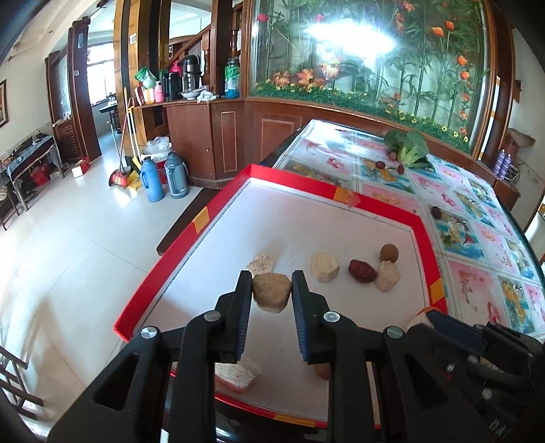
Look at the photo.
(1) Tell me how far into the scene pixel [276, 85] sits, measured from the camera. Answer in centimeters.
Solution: Pixel [276, 85] sits about 120cm away.
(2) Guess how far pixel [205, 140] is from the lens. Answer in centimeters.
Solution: Approximately 138cm.
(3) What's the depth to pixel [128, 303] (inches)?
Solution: That's 5in.
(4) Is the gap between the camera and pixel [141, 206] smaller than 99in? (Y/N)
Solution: Y
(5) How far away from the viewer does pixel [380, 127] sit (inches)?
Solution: Approximately 43in.
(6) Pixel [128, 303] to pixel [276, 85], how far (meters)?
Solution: roughly 1.49m
